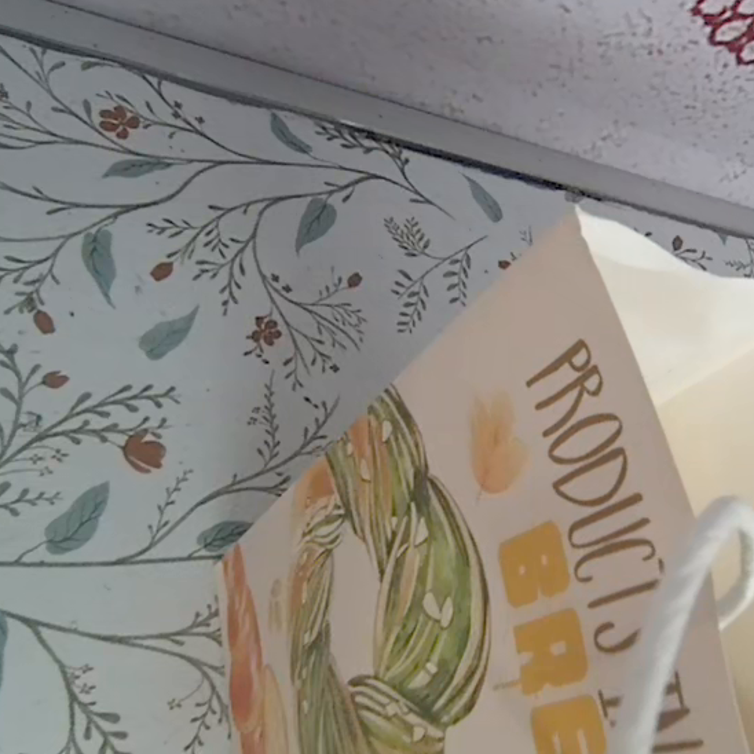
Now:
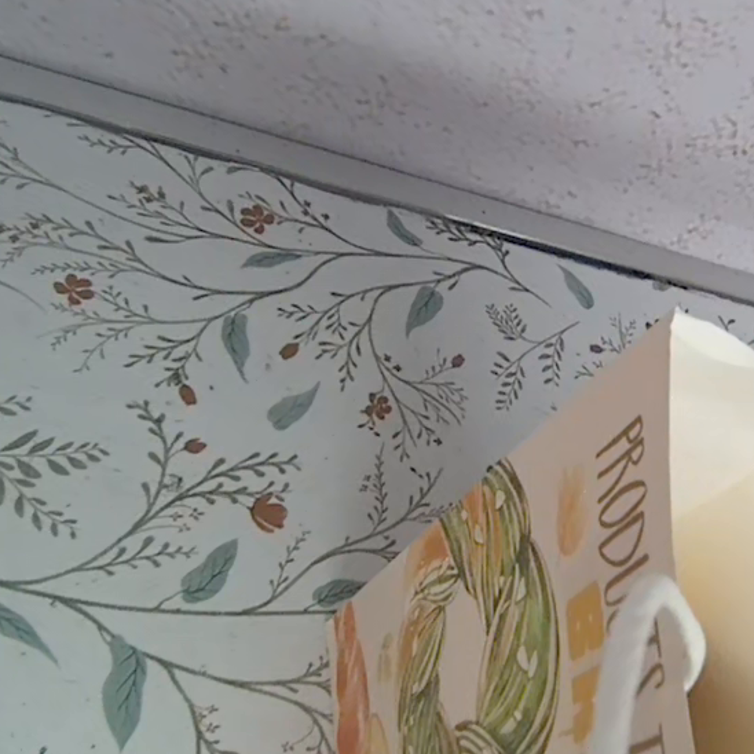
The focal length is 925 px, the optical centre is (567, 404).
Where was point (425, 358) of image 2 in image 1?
[318, 277]
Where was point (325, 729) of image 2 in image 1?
[216, 683]
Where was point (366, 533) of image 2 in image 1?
[256, 470]
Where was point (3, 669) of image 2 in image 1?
out of view
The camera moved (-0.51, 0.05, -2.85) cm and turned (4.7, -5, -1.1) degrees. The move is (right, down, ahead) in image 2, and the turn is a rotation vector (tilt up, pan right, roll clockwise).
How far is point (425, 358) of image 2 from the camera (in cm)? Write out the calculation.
In image 1: (318, 277)
Lens distortion: small, but non-square pixels can throw off triangulation
Depth by eye ≈ 47.9 cm
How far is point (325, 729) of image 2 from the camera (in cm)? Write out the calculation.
In image 1: (216, 683)
Lens distortion: small, but non-square pixels can throw off triangulation
Depth by eye ≈ 38.6 cm
